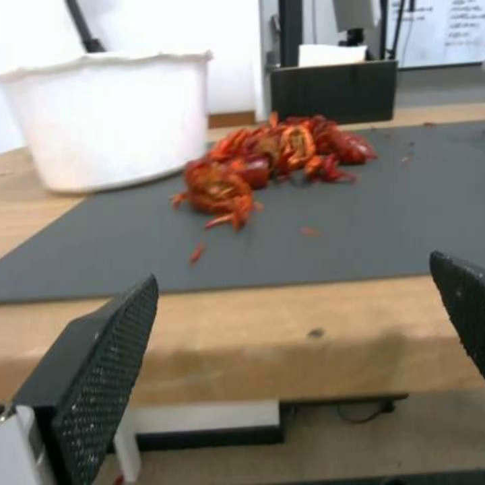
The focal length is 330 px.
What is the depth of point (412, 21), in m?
2.266
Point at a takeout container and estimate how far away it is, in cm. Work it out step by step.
Position in the image: (110, 120)
Edge pixels: (25, 137), (205, 98)
Apparent size = √((205 − 25)² + (137 − 98)²) = 184 px
True size ≈ 18.2 cm
Distance = focal length × true size / apparent size = 330 × 18.2 / 184 = 32.6 cm
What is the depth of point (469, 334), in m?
0.097
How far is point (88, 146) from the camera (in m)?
0.304
